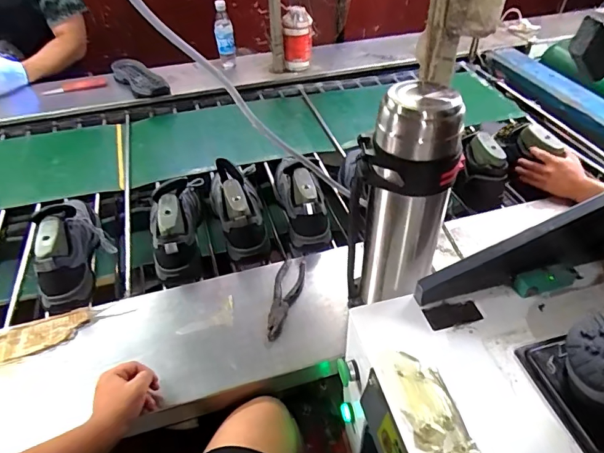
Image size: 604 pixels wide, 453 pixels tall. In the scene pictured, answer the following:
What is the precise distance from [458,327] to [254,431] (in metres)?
0.33

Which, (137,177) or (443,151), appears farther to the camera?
(137,177)

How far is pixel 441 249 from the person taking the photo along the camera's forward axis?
3.001 feet

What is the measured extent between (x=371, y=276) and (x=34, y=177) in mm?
1001

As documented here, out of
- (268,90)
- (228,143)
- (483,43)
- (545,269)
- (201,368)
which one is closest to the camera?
(545,269)

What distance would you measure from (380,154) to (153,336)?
20.20 inches

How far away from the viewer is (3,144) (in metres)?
1.37

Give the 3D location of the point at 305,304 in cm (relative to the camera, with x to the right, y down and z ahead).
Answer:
(0.6, 14.4, 82.2)

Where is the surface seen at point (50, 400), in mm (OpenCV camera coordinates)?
(-392, 274, 705)

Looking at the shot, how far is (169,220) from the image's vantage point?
0.85 m

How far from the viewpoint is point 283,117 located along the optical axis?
57.25 inches

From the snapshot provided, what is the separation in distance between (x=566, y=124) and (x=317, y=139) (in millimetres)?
939

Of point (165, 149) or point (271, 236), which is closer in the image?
point (165, 149)

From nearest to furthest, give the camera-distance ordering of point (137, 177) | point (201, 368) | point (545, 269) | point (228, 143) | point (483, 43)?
point (545, 269)
point (201, 368)
point (137, 177)
point (228, 143)
point (483, 43)

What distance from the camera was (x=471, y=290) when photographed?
62.8cm

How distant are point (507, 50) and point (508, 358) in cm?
169.6

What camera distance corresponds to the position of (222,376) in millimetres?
714

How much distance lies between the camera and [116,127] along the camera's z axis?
4.712 ft

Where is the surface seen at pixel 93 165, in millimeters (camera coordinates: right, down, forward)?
(-588, -171, 1286)

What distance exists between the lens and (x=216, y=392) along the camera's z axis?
2.260ft

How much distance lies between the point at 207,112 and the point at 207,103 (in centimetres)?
8.1

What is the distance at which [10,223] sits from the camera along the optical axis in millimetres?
1502

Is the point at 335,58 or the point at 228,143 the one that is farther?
the point at 335,58
